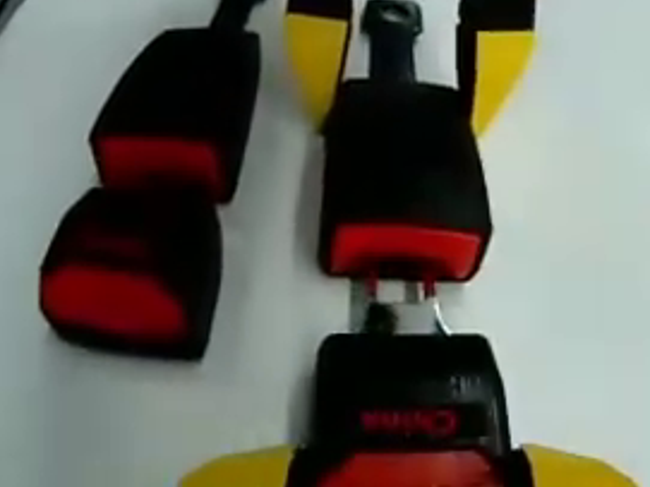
(1) What distance is the surface at x=106, y=178 from the camera at in centimetres?
Solution: 16 centimetres
(2) Depth estimate for the surface at x=447, y=399, please. (Unit: centimetres)
Solution: 12 centimetres
(3) Please report the distance between the lens and the surface at x=161, y=322. (Unit: centimetres)
Solution: 14 centimetres
(4) The surface at x=99, y=140 or the surface at x=632, y=125: which one is nearer the camera?
Solution: the surface at x=99, y=140
(5) Okay, the surface at x=615, y=99 versus the surface at x=480, y=70: which one's closer to the camera?
Solution: the surface at x=480, y=70
